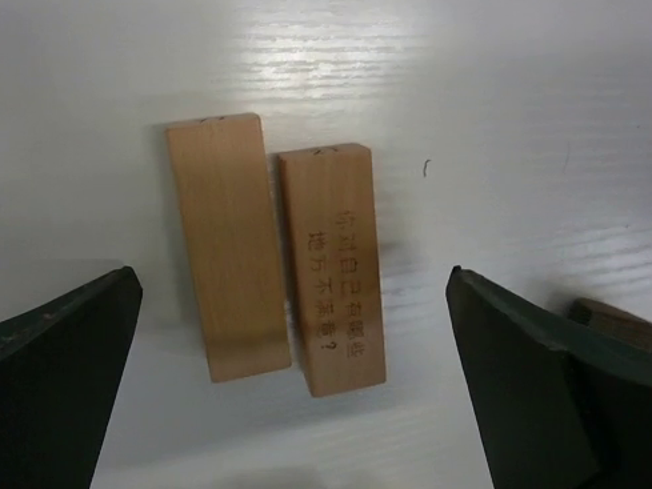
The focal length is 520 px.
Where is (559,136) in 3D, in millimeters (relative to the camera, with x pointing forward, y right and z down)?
(173, 77, -36)

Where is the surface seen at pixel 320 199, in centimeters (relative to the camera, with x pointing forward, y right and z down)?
(14.5, -0.2, -1.3)

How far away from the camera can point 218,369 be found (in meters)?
0.152

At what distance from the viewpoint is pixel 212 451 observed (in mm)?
177

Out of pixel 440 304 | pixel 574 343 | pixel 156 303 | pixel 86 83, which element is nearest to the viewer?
pixel 574 343

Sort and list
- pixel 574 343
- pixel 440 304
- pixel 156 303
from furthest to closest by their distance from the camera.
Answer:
pixel 440 304, pixel 156 303, pixel 574 343

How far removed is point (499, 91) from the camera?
6.41 inches

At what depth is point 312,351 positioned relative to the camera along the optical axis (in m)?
0.158

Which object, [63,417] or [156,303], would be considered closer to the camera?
[63,417]

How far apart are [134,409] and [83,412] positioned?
53mm

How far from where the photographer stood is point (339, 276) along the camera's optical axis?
15.3cm

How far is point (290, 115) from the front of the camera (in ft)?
0.489

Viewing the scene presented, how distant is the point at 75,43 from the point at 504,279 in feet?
0.499

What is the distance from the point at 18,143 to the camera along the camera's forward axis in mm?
134

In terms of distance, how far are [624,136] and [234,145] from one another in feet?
0.442

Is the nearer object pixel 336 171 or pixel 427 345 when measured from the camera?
pixel 336 171

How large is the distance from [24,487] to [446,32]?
15.1 cm

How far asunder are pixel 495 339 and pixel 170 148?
0.296 feet

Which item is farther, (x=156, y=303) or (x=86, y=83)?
(x=156, y=303)

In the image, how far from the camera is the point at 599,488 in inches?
2.94

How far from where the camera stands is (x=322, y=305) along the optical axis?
0.154 metres

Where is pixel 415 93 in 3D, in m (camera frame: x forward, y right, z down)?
(0.156, 0.027, -0.046)

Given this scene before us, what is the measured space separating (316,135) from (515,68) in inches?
2.63
